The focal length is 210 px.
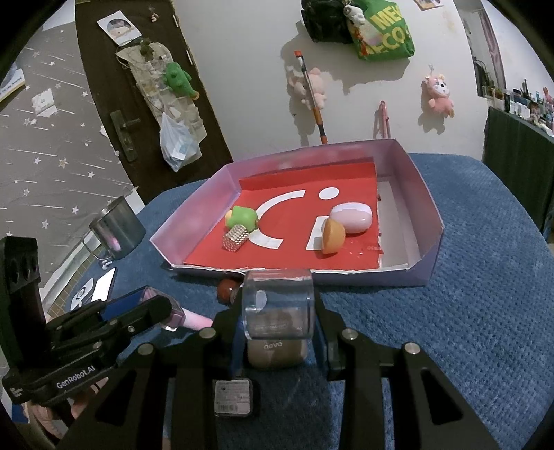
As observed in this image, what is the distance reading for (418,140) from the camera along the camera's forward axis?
96.9 centimetres

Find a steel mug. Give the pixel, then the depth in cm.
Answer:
(117, 228), 37.3 cm

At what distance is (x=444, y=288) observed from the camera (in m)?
0.148

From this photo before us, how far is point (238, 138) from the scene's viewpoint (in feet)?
4.389

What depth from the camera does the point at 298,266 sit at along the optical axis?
22.8 centimetres

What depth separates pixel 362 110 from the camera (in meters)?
0.985

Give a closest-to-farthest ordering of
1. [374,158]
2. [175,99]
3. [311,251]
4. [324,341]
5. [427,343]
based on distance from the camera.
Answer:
1. [324,341]
2. [427,343]
3. [311,251]
4. [374,158]
5. [175,99]

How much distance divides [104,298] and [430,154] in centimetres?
72.0

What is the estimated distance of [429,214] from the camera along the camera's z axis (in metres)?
0.149

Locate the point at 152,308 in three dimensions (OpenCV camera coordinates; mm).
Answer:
(-92, 50, 131)

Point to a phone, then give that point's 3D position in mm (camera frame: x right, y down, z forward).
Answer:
(103, 285), at (-360, 93, 324)

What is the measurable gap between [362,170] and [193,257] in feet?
0.965

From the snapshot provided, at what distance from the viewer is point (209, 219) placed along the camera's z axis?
348 millimetres

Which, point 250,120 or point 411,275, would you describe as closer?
point 411,275

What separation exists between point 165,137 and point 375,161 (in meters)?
0.948

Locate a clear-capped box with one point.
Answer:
(277, 311)

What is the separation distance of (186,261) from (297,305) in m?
0.246

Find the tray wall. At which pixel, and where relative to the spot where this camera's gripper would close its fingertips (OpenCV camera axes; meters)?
(398, 277), offset (0.097, -0.007, 0.023)

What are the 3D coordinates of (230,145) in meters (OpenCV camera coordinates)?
(-0.340, -0.680, 1.396)

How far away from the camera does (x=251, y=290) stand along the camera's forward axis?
0.321 ft

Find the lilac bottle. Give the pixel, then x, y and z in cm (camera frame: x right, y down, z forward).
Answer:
(176, 317), at (-8.1, 6.2, 14.9)

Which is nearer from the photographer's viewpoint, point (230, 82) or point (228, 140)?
point (230, 82)
